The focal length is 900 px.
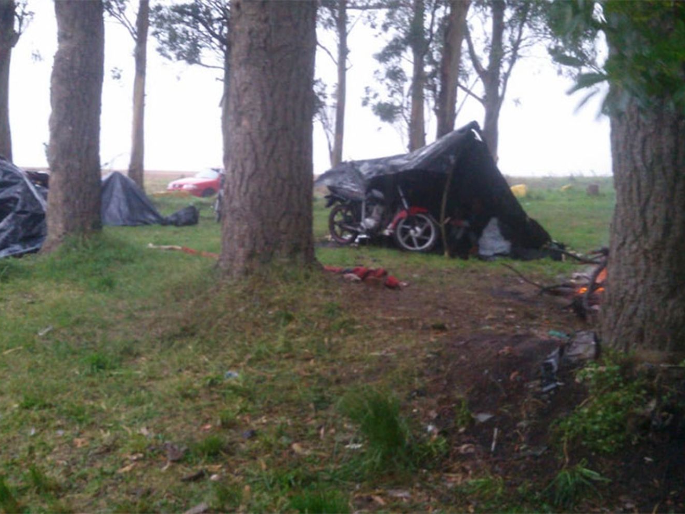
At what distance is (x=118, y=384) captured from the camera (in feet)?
20.1

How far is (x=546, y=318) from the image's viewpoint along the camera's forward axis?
755 cm

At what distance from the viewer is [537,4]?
5.23 m

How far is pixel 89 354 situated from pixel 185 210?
11805 mm

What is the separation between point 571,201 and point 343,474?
19426 mm

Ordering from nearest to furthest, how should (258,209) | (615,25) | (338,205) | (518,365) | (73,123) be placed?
(615,25), (518,365), (258,209), (73,123), (338,205)

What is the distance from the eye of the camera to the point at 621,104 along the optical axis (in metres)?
3.43

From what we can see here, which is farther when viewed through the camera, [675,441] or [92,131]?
[92,131]

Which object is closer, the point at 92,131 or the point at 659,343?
the point at 659,343

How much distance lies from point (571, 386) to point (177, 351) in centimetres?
293

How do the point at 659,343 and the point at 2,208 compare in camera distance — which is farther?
the point at 2,208

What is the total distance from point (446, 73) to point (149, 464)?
683 inches

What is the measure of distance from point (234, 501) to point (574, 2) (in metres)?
2.88

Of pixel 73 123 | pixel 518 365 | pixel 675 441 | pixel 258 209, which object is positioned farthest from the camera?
pixel 73 123

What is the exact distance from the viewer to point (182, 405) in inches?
224

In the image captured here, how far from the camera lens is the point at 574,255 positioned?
8.01m

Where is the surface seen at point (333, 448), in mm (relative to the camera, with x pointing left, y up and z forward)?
(50, -1087, 5121)

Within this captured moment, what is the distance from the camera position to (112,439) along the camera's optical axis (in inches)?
209

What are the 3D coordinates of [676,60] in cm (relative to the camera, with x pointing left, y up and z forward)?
(-119, 70, 323)

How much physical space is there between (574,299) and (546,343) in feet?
7.46

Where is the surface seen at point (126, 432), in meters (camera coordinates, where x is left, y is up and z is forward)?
(1.30, -1.05, 5.39)

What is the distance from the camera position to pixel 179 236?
1523 cm

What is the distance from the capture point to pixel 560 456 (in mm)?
4657
